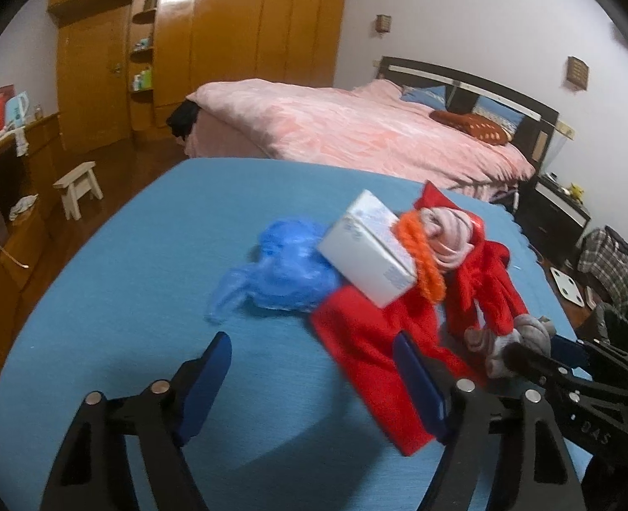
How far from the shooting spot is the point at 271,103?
0.576m

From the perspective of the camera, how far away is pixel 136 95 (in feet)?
6.222

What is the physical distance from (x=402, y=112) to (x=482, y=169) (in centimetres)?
60.7

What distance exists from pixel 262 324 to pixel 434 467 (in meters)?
0.144

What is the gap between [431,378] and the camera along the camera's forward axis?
0.076 meters

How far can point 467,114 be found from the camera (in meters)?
1.413

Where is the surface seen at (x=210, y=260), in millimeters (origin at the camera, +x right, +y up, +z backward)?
(-89, -3, -207)

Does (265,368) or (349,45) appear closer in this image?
(265,368)

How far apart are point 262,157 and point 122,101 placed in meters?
2.974

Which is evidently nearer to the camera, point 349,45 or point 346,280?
point 346,280

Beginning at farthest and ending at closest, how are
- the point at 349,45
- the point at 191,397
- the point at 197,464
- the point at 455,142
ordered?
the point at 349,45, the point at 455,142, the point at 197,464, the point at 191,397

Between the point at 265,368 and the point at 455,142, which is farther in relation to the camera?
the point at 455,142

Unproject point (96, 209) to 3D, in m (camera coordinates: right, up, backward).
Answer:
(-1.364, 0.307, -1.167)

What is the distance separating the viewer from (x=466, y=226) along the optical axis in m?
0.174

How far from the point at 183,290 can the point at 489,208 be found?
1.569 feet

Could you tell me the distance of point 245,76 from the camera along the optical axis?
2.339 m

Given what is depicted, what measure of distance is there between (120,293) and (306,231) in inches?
6.31

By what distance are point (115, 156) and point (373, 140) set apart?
2.626 metres

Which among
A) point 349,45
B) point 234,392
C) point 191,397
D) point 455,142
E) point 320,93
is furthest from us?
point 349,45

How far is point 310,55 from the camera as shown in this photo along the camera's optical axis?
254.7cm

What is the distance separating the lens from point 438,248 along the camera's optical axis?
18.0cm

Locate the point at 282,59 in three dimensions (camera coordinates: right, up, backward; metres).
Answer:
(-0.373, 2.360, -2.423)

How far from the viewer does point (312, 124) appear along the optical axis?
51.8 cm
